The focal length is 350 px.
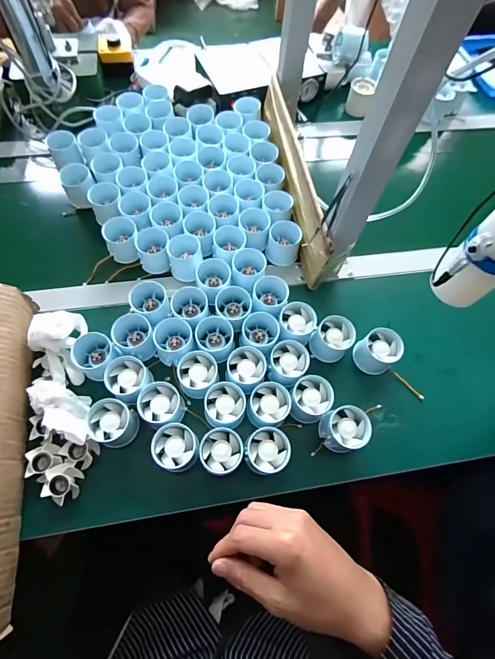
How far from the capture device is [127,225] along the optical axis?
0.57 meters

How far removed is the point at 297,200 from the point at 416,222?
0.79 meters

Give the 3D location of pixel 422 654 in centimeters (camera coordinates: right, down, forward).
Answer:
(14.5, 27.0, 29.3)

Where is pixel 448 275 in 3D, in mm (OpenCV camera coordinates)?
(205, -55, 357)

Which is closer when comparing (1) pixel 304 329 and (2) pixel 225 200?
(1) pixel 304 329

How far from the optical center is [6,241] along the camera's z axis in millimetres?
847

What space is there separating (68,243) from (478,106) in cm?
105.0

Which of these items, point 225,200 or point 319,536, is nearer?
point 319,536

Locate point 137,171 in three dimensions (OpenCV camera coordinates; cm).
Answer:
(-19.4, -27.9, 61.0)

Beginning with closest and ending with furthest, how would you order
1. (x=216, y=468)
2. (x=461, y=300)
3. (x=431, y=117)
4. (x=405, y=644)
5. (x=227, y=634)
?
(x=405, y=644) → (x=461, y=300) → (x=216, y=468) → (x=227, y=634) → (x=431, y=117)

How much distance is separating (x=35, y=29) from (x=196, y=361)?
2.050 ft

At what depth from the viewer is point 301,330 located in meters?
0.49

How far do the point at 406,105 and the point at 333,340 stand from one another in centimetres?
28.3

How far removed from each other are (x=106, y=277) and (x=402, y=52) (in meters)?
0.48

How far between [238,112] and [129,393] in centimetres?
56.3

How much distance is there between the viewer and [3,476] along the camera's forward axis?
390 mm

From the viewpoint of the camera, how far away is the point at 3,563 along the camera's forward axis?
1.231ft

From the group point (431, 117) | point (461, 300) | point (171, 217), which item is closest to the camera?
point (461, 300)

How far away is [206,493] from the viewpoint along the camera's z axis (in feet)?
1.51

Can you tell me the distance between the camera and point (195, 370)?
1.525ft

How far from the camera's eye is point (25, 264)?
2.971 feet

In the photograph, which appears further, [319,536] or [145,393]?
[145,393]

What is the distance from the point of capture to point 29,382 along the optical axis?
46.1 cm
